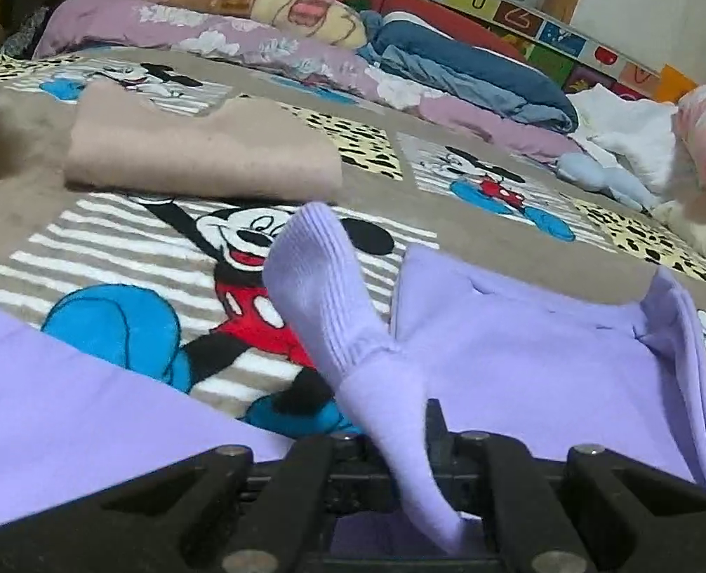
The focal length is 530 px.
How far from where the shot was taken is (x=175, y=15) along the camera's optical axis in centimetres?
111.0

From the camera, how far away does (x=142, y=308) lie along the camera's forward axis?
26.9cm

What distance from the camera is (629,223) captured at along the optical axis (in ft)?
2.969

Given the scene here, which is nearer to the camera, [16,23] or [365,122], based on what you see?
[365,122]

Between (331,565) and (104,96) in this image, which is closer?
(331,565)

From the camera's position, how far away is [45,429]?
16.6cm

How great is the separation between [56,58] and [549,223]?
88.7 cm

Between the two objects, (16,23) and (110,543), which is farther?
(16,23)

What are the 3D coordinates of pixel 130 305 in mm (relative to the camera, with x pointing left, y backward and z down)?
(121, -267, 10)

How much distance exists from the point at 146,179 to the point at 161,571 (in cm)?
37.9

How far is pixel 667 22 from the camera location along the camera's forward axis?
1495mm

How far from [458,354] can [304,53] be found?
3.365 feet

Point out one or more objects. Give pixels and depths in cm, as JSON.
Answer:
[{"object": "coloured alphabet panels", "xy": [476, 2], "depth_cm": 146.5}, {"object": "ribbed lilac cuff", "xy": [332, 300], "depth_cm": 14.9}]

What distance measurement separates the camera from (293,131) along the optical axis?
0.496 m

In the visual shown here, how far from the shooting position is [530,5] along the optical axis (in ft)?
5.089

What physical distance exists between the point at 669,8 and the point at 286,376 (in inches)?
78.77

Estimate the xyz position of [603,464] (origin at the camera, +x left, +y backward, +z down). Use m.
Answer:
(-0.046, -0.086, 0.033)

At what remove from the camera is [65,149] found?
0.432m
